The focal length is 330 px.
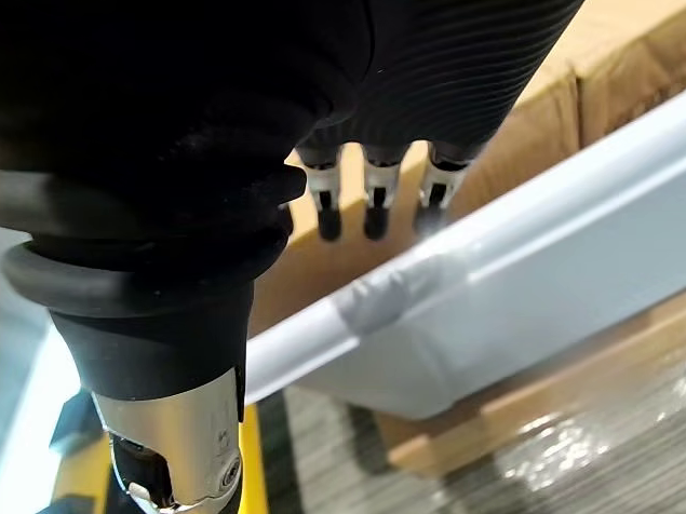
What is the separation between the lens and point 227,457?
90mm

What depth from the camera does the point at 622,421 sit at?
438mm

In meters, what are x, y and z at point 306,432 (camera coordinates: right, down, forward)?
(-0.074, 0.352, 0.642)

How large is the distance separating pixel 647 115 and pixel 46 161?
27.3cm

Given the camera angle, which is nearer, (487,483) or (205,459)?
(205,459)

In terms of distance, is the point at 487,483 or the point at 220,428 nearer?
the point at 220,428

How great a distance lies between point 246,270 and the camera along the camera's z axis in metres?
0.069

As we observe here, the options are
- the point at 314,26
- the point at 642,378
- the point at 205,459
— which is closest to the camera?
the point at 314,26

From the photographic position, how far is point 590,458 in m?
0.434

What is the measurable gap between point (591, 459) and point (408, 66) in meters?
0.575

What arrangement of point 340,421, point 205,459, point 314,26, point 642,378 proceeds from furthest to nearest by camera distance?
1. point 340,421
2. point 642,378
3. point 205,459
4. point 314,26

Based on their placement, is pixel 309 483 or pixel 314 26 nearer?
pixel 314 26

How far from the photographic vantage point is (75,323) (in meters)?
0.062

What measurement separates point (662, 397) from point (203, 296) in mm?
610

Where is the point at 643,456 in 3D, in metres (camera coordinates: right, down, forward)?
(0.384, 0.255, 0.411)

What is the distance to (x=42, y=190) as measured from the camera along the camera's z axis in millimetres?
48

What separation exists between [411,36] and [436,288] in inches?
7.05

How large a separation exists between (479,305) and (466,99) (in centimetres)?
20.7

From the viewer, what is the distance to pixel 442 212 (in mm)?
150

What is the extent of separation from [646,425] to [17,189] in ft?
2.066

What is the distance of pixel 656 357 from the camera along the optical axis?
449 mm

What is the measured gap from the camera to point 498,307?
0.268 m

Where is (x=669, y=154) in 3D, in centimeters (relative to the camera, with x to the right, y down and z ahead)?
(19.3, -6.0, 19.7)
